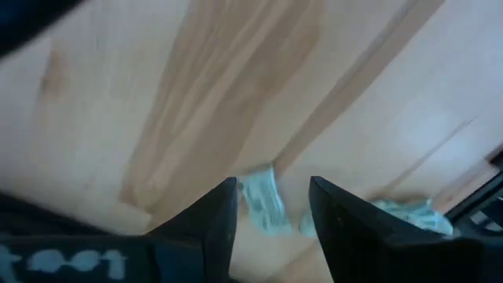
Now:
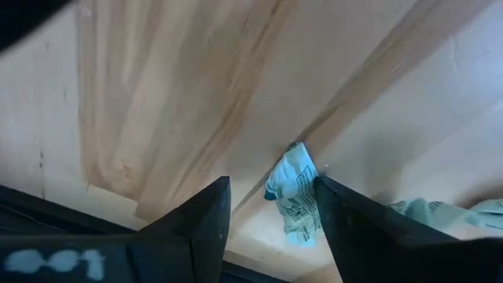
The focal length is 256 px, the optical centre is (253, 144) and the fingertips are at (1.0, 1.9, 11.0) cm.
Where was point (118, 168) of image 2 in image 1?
[149, 187]
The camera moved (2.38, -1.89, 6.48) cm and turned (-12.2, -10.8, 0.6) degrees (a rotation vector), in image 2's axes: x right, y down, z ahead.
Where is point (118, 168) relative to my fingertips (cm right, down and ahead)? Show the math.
Match in image 1: (149, 187)
Lens distortion: small
With the camera's turn undone = (149, 187) rotated by (12.2, 10.8, -0.6) degrees = (203, 132)
Disparity in x = 203 − 118 = 85 px
Pixels from centre = 203 − 253 = -50 px
Depth = (focal length × move right − pixels from centre × move ahead) ÷ disparity = (256 × 2.38 − (-50) × 6.48) ÷ 85 = (609.28 − (-324)) ÷ 85 = 933.28 ÷ 85 = 11.0 cm
Right of the camera = (x − centre x) × depth ÷ focal length = (118 − 253) × 11.0 ÷ 256 = -5.8 cm
Down from the camera = (y − centre y) × depth ÷ focal length = (168 − 144) × 11.0 ÷ 256 = 1.0 cm
From the fingertips = (right, down, depth) − fingertips = (-5.8, 1.0, 11.0) − (1.0, 1.9, 11.0) = (-6.8, -0.9, 0.0) cm
Is that point where the fingertips would close? no
